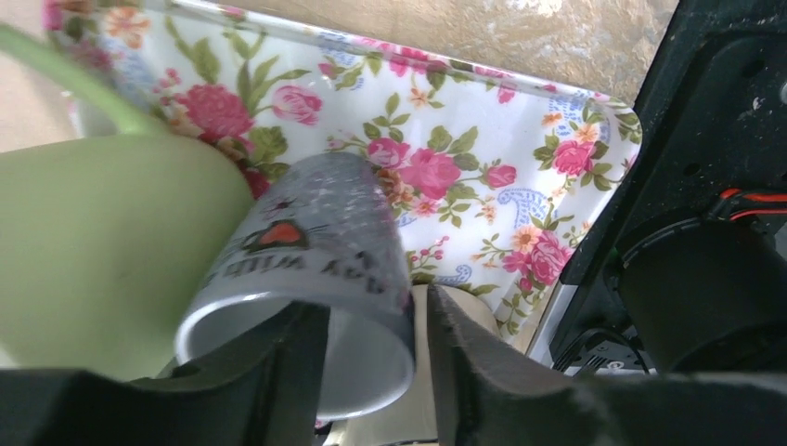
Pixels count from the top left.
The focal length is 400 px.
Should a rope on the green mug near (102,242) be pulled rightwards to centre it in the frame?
Yes.

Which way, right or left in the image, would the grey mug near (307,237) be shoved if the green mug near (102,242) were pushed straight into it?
Right.

